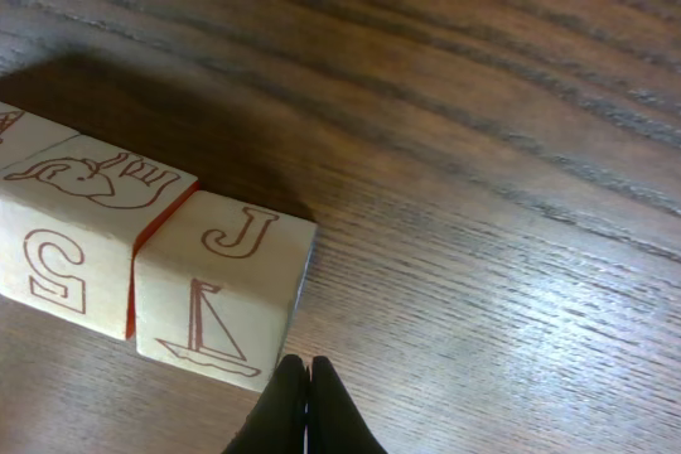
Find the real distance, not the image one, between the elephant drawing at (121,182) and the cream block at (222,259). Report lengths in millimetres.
29 mm
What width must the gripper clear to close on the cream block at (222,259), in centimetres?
3.1 cm
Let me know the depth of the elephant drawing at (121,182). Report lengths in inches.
3.4 in
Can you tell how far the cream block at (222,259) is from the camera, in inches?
3.1 in
